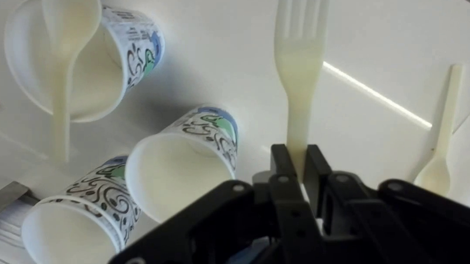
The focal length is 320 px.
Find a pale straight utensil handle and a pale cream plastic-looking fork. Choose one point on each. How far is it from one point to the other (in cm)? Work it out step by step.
Pale straight utensil handle: at (447, 125), depth ≈ 30.7 cm
Pale cream plastic-looking fork: at (300, 77), depth ≈ 14.6 cm
Difference across the image ≈ 17.3 cm
Depth difference = 30.7 − 14.6 = 16.1 cm
Total distance = √(difference across the image² + depth difference²) = √(17.3² + 16.1²) = 23.6 cm
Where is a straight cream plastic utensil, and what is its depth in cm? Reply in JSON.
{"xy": [72, 5], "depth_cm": 19.4}
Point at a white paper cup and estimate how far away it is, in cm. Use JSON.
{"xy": [172, 157], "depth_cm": 26.6}
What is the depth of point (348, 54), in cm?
30.0
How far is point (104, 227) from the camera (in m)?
0.26
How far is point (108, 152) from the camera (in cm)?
37.9
